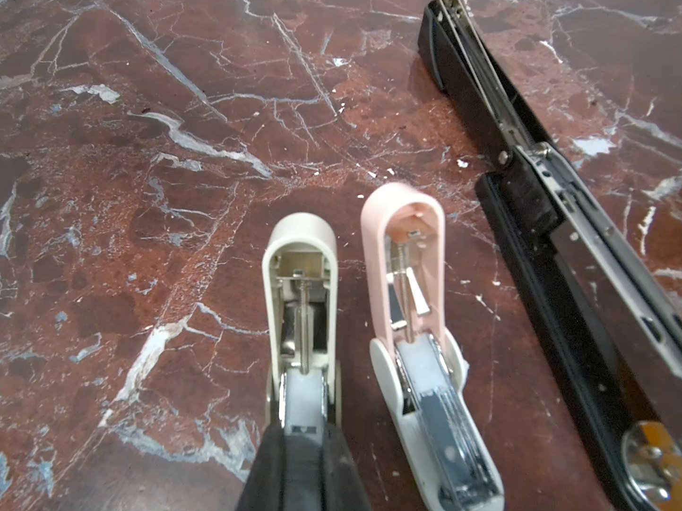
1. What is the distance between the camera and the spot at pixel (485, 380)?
Approximately 14.4 centimetres.
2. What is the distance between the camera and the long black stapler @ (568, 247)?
Approximately 14.9 centimetres.
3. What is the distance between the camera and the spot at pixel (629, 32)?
Approximately 27.0 centimetres.
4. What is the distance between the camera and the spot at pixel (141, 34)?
Approximately 26.5 centimetres.
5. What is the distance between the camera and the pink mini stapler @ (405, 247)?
Approximately 11.0 centimetres.
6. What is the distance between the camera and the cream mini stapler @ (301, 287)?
Approximately 10.0 centimetres.
